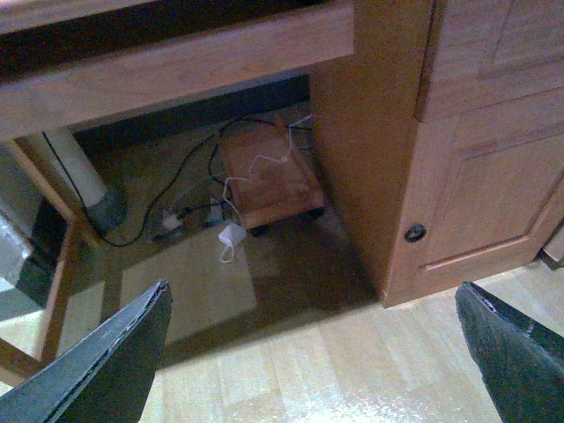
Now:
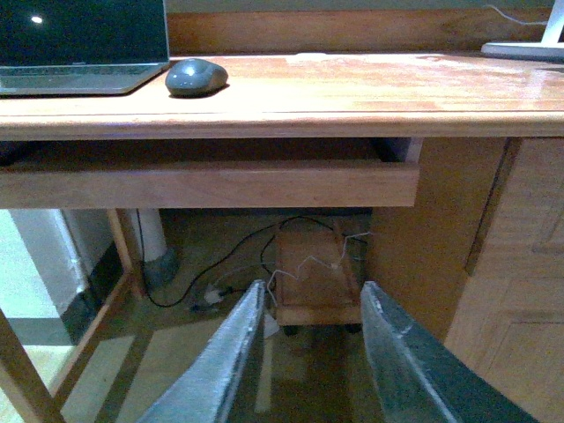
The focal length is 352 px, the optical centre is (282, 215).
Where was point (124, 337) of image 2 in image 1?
[94, 286]
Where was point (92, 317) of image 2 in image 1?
[52, 276]
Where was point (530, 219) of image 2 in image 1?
[473, 43]
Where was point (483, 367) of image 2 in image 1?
[442, 209]
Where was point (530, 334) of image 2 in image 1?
[480, 167]
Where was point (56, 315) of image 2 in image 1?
[10, 285]
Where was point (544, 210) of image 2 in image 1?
[486, 28]
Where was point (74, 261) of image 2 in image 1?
[4, 227]
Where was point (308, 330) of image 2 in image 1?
[274, 226]
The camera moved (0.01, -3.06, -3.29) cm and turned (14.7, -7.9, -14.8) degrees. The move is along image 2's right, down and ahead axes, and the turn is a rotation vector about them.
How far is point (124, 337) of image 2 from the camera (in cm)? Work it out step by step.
Match in image 1: (94, 286)
Lens distortion: small
Without the rotation = (94, 286) rotated by (-14.7, 7.9, 14.8) degrees = (119, 331)
Disparity in y = 331 - 337 = -6 px, too small to triangulate
Depth by eye: about 98.3 cm
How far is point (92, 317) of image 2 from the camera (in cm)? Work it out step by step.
Match in image 1: (52, 276)
Lens distortion: small
Without the rotation = (52, 276) rotated by (-14.7, 7.9, 14.8) degrees = (86, 310)
Disparity in y = 310 - 317 = -7 px, too small to triangulate
Depth by eye: about 97.7 cm
